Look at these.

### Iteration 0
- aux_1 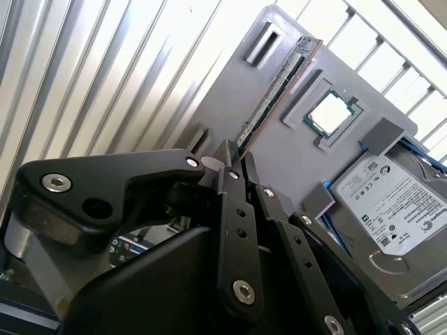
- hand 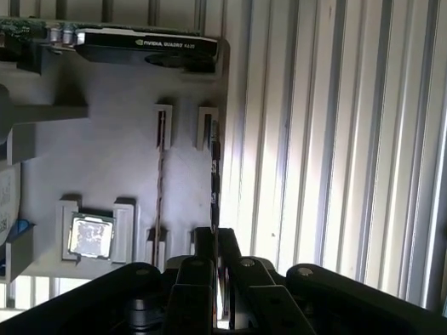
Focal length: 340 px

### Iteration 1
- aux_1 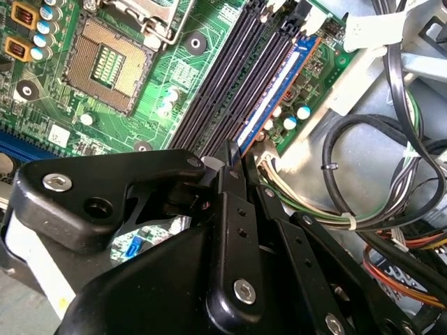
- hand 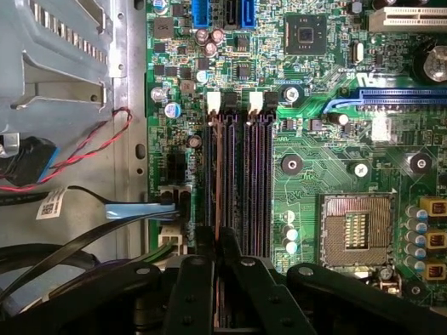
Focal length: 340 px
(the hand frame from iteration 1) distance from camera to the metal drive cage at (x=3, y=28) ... 6.9 cm
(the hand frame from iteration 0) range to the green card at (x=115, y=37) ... 20.5 cm
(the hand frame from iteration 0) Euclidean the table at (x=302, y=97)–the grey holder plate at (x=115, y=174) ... 17.3 cm
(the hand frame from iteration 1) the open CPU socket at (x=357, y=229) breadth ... 4.1 cm
